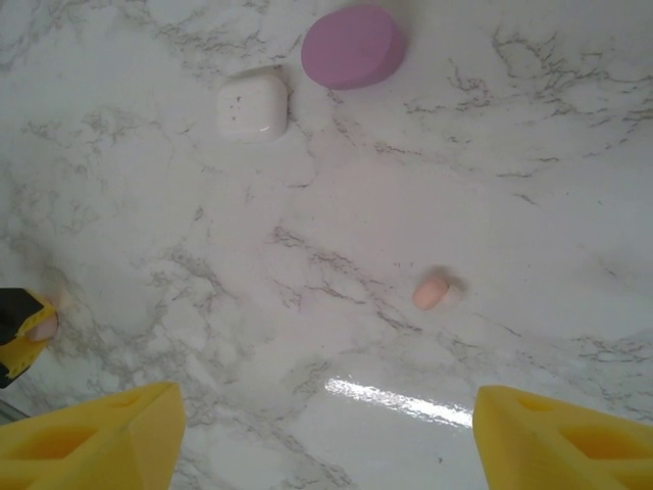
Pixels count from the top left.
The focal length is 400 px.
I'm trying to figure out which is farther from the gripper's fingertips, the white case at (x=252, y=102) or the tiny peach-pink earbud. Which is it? the white case
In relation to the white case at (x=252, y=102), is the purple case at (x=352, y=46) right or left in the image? right
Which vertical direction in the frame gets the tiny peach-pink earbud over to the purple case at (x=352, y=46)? up
